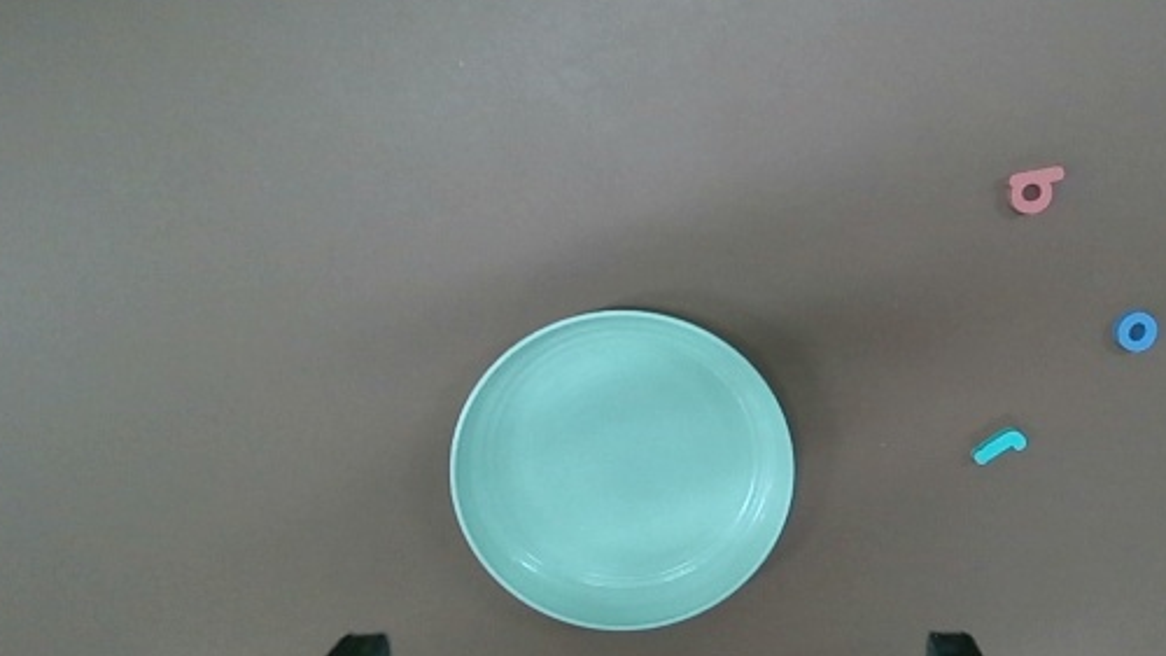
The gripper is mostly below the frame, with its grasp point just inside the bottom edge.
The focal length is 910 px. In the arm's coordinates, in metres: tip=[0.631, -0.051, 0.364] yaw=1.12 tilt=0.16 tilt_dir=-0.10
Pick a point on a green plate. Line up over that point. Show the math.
Green plate: at (621, 451)
Going straight down, the gripper lands at: (663, 267)
Offset right in the picture ~ -0.029 m
Offset up in the picture ~ -0.110 m
Picture right, in the arm's axes = (cos(yaw), sin(yaw)) = (cos(1.12), sin(1.12)) = (0.436, 0.900)
Picture up, in the arm's axes = (-sin(yaw), cos(yaw)) = (-0.900, 0.436)
Move = offset right * picture right + offset up * picture up = -0.029 * (0.436, 0.900) + (-0.110) * (-0.900, 0.436) = (0.086, -0.074) m
Target = tip + move = (0.631, -0.051) + (0.086, -0.074) = (0.717, -0.125) m
Distance to move = sqrt(0.086**2 + (-0.074)**2) = 0.113 m
Already lined up (within 0.02 m)? 0.113 >= 0.02, so no
